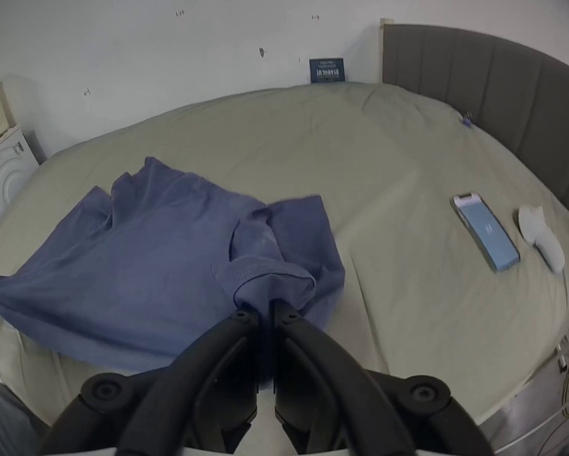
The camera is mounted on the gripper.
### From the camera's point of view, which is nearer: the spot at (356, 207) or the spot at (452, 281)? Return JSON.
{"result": "spot at (452, 281)"}

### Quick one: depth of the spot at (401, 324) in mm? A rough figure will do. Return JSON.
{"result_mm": 190}

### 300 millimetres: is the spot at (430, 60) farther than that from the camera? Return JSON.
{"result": true}

